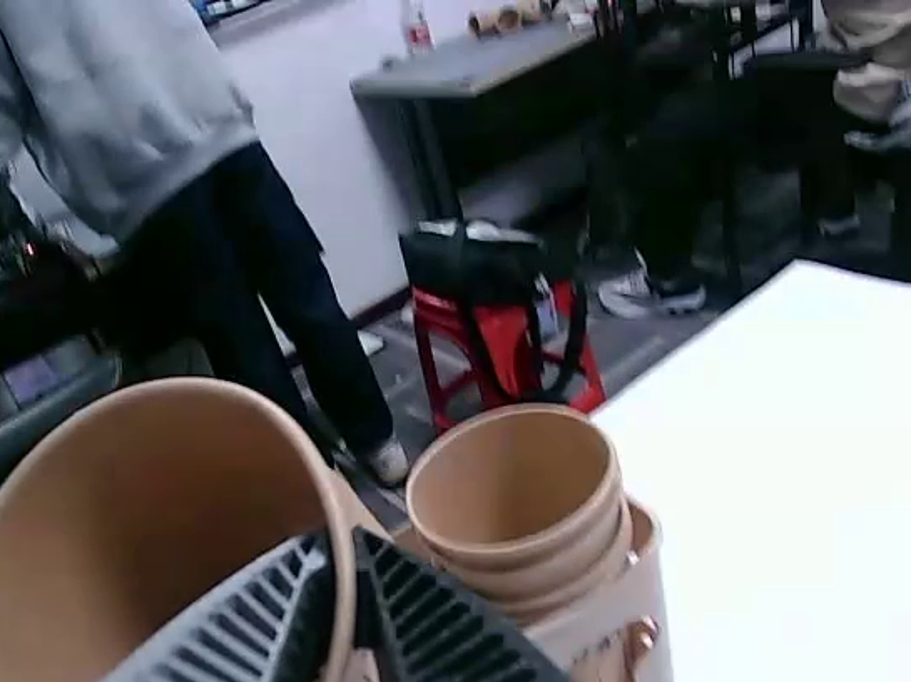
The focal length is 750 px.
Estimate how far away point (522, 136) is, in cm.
239.6
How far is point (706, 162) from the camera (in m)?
1.92
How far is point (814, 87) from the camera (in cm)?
156.7
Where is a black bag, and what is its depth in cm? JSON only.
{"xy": [473, 268], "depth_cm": 148.1}
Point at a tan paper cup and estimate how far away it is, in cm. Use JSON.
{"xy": [179, 477], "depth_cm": 17.1}
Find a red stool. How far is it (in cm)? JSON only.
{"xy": [503, 325], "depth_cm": 156.2}
